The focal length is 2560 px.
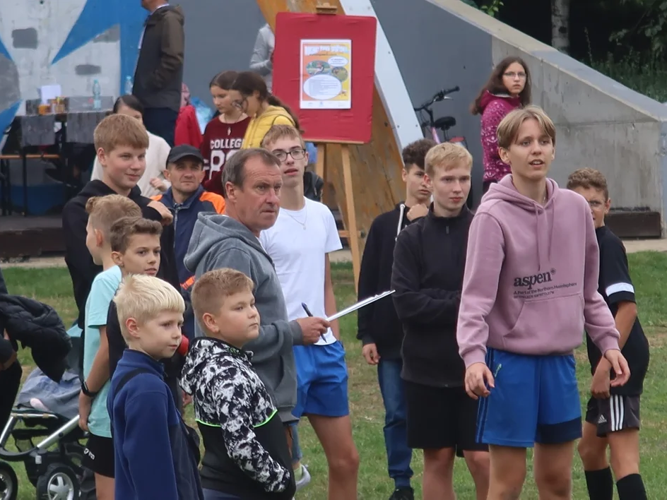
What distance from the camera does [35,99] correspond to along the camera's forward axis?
29.0 m

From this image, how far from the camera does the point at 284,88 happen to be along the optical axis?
2089cm

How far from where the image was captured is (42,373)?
13.9 m

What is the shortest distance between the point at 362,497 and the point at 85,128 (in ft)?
49.1

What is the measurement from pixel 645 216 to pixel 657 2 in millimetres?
14734

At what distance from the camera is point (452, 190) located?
11498mm

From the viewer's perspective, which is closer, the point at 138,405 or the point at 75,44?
the point at 138,405

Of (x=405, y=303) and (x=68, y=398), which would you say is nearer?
(x=405, y=303)

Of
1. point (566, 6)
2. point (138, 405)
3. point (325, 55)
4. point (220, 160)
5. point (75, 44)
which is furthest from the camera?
point (566, 6)

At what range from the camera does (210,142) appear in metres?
17.0

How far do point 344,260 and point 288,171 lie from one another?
1256 cm

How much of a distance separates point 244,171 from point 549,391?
59.6 inches

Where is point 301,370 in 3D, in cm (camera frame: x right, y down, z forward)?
(-15, 55, 1173)

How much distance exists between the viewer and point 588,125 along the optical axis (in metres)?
28.2

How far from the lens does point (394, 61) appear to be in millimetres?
21788

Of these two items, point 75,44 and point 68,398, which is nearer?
point 68,398

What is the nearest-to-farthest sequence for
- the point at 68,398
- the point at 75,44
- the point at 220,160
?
the point at 68,398
the point at 220,160
the point at 75,44

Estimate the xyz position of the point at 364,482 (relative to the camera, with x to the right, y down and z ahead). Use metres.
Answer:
(0.17, 1.27, 13.96)

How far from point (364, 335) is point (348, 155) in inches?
306

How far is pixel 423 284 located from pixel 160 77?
29.0 feet

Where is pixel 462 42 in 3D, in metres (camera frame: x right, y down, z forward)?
(1.56, -2.52, 31.00)

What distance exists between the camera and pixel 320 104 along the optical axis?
20672 millimetres

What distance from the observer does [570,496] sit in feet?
35.0
